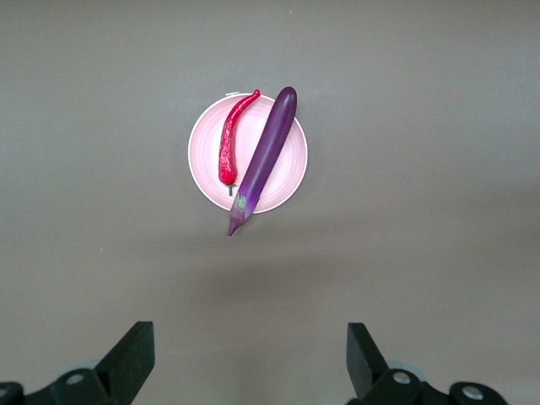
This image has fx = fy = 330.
1. How long do you think the long purple eggplant located at column 282, row 114 is? Answer in centimetres. Return JSON.
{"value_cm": 24.8}
2. What's the grasp width for the long purple eggplant located at column 282, row 114? Answer in centimetres. Return JSON.
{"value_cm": 3.7}
3. Please tell me the depth of the pink plate located at column 203, row 148 as seen from the camera. Answer in centimetres. Return JSON.
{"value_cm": 54.9}
